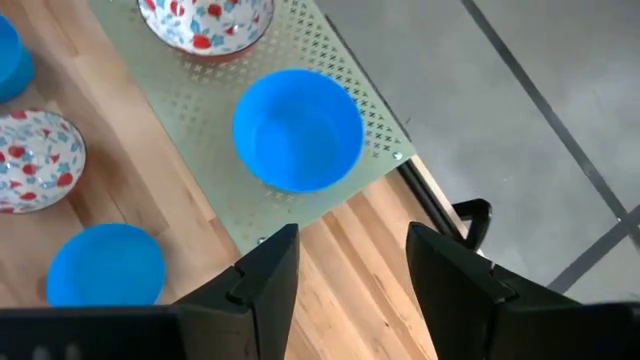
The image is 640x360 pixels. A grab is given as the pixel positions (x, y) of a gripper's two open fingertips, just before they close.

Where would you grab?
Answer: [[328, 148], [363, 160]]

